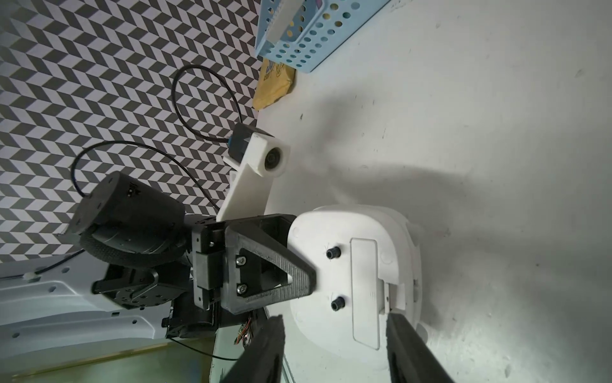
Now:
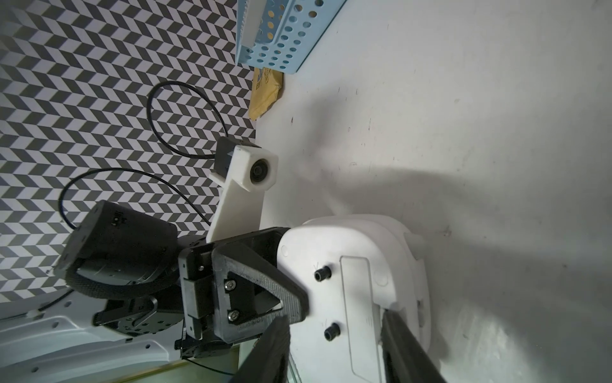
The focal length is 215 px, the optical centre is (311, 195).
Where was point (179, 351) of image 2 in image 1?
[165, 329]
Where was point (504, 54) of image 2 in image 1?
[506, 96]
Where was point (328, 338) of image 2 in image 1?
[334, 308]
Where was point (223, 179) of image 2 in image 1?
[237, 163]
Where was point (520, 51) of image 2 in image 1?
[518, 97]
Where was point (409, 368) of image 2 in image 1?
on the gripper
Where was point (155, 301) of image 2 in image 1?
[156, 274]
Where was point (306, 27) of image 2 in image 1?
[330, 34]
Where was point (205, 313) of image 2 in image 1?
[214, 285]
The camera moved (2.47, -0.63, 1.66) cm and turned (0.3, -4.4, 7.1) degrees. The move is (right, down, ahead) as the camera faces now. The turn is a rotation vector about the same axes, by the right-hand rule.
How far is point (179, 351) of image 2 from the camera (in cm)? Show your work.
In image 1: (165, 329)
Lens distortion: small, but non-square pixels can throw off triangulation
Depth ~ 30.7 cm
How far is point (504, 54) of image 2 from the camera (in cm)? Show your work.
In image 1: (506, 96)
Lens distortion: small, but non-square pixels can throw off triangulation
Depth ~ 8.7 cm
